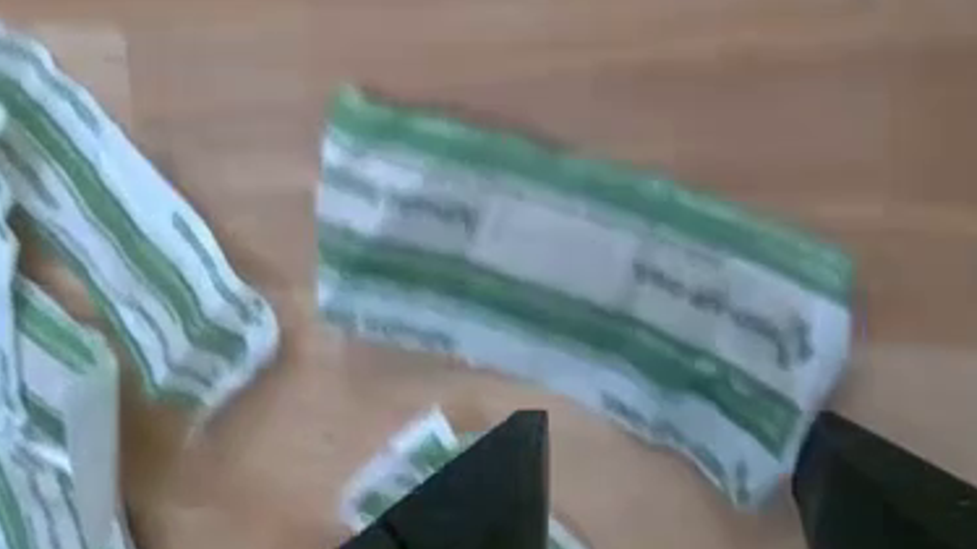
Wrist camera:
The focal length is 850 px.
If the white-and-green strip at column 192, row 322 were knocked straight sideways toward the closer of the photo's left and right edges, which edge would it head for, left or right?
left
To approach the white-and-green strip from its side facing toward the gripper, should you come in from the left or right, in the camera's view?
right
